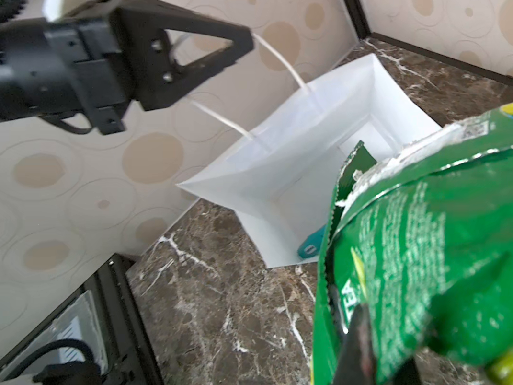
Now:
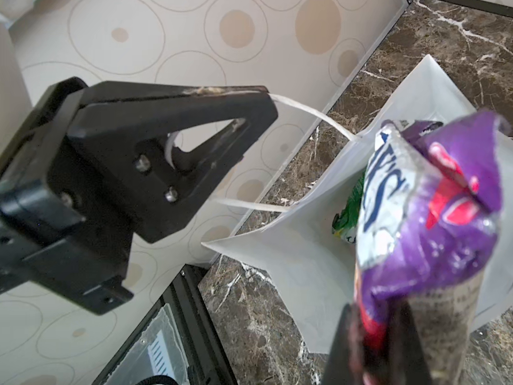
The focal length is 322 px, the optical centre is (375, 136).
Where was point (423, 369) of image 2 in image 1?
on the gripper
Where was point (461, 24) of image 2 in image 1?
[398, 60]
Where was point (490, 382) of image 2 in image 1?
hidden
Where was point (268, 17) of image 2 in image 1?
hidden
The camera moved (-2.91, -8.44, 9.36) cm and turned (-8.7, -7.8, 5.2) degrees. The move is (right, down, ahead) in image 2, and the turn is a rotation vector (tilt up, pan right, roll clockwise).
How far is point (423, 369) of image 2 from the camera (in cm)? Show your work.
In image 1: it moves with the camera, so can't triangulate
Depth ≈ 7.0 cm
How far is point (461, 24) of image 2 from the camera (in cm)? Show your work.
In image 1: (398, 60)
Lens distortion: small, but non-square pixels can throw off triangulation
Depth ≈ 59.9 cm
